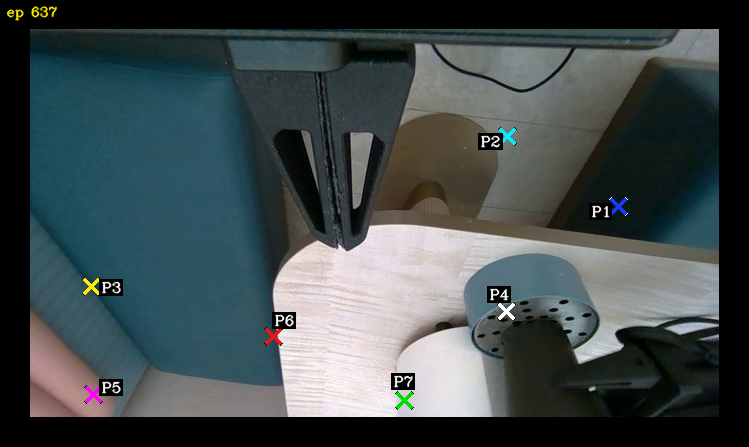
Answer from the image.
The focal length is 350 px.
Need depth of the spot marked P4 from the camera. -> 322 mm
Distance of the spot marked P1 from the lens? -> 881 mm
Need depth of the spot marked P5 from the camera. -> 1011 mm
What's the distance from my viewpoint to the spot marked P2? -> 1028 mm
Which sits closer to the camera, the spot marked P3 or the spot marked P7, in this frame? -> The spot marked P7
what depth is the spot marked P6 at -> 1070 mm
